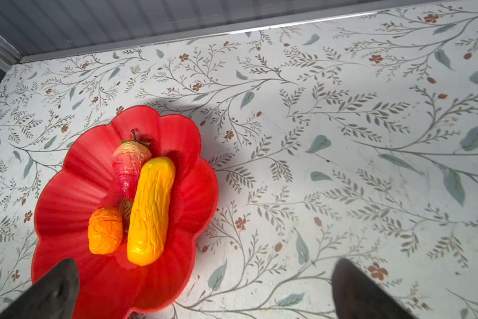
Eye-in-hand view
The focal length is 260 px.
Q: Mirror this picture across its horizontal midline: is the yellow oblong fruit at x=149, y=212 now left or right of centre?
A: left
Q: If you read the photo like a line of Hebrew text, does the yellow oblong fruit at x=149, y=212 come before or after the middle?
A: after
